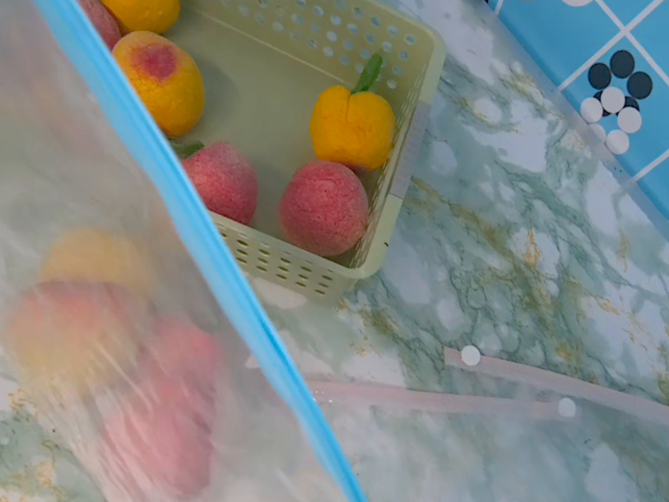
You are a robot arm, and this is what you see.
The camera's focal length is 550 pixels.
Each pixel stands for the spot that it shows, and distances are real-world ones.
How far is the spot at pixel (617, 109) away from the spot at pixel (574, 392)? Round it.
27cm
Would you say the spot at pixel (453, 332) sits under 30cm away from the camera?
no
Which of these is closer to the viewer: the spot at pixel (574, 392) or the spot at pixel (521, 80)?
the spot at pixel (574, 392)
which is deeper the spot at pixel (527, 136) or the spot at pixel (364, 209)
the spot at pixel (527, 136)
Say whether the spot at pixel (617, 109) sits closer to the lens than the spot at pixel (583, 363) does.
no
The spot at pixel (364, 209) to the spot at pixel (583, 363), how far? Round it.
24cm
